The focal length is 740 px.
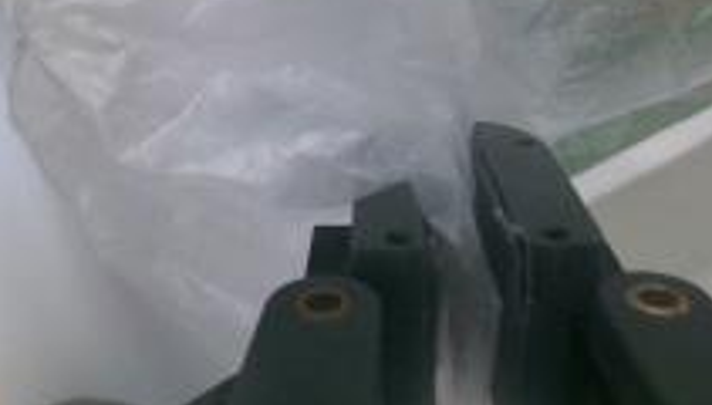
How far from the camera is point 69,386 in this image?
207mm

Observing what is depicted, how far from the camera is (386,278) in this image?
78 mm

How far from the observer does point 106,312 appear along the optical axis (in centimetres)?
21.4

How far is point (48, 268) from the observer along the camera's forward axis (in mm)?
224

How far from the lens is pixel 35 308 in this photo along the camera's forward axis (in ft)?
0.720

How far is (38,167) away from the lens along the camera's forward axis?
239mm

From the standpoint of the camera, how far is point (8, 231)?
23.2cm
